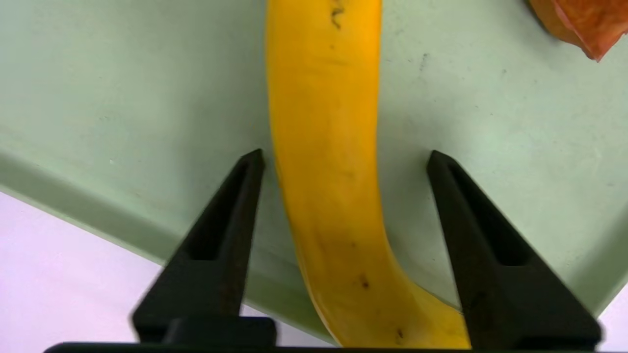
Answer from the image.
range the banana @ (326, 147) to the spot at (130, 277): 11.1 centimeters.
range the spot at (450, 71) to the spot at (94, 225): 14.7 centimeters.
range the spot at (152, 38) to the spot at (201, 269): 8.4 centimeters.
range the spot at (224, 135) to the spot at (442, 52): 8.3 centimeters.
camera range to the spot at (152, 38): 11.0 centimeters.
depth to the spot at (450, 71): 11.2 centimeters.
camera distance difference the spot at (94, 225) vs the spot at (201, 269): 5.1 centimeters.
